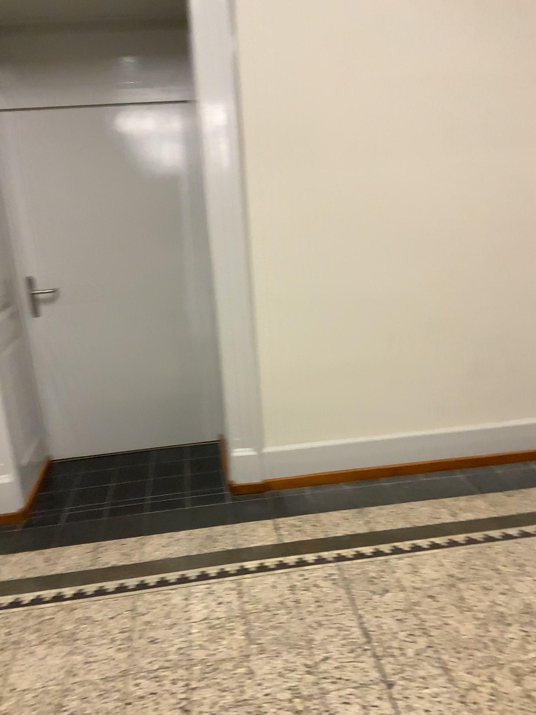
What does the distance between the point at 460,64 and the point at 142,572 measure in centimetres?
262

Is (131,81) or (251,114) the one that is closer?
(251,114)

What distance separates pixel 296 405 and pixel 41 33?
225cm

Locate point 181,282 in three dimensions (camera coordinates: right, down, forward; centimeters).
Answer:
(-49, -39, 339)

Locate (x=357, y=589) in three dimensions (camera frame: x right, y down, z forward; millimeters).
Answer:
(347, 917, 2262)

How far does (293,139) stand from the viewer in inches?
105

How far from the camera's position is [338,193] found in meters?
2.76

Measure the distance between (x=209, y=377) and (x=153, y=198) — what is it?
1.04 metres

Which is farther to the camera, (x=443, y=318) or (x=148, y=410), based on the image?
(x=148, y=410)

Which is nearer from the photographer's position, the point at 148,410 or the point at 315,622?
the point at 315,622

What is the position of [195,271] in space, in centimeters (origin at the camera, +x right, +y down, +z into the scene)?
(-40, -44, 330)

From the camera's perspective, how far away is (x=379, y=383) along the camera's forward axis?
120 inches

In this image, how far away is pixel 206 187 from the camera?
2.62 meters

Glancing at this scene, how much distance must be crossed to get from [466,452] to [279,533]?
1173 millimetres

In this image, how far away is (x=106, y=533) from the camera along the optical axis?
2.73 m

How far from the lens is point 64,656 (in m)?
2.03

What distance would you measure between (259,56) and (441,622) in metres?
2.36

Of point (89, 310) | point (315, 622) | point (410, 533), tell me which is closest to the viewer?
point (315, 622)

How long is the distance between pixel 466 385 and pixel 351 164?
1.28 metres

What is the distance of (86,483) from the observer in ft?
10.6

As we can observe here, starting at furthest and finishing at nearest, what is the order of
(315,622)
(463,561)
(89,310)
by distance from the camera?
(89,310)
(463,561)
(315,622)

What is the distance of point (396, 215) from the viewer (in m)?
2.83

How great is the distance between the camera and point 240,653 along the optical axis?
1988 mm
